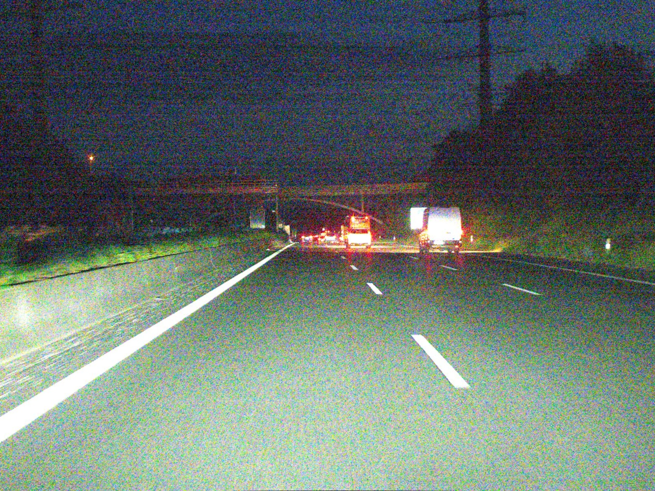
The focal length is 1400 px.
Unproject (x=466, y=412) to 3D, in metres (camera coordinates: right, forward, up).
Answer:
(1.17, 11.74, -1.39)

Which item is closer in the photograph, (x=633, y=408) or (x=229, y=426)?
(x=229, y=426)

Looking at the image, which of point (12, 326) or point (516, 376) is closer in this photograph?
point (516, 376)

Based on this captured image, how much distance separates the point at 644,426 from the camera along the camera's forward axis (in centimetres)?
1079

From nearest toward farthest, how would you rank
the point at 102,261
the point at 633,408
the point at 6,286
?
the point at 633,408 < the point at 6,286 < the point at 102,261

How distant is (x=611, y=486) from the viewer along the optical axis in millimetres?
8460

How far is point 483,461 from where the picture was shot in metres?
9.34

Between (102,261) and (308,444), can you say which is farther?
(102,261)

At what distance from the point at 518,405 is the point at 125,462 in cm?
421

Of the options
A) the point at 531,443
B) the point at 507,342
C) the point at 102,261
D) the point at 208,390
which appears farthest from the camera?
the point at 102,261

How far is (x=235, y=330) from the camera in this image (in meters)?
20.9

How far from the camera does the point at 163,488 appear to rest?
27.1ft

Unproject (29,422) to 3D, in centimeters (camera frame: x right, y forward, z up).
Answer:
(-236, 1114, -139)

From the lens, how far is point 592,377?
47.3 ft

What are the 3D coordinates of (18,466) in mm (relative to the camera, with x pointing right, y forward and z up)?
(-1997, 9084, -1419)

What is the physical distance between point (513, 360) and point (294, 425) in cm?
585

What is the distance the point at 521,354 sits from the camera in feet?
55.7

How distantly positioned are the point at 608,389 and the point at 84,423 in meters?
5.14

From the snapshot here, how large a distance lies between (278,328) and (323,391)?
25.9ft

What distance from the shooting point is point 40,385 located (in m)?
13.8

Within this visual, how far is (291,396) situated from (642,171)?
67773 mm

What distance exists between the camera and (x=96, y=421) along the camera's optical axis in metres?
11.1

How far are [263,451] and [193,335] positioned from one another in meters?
10.4
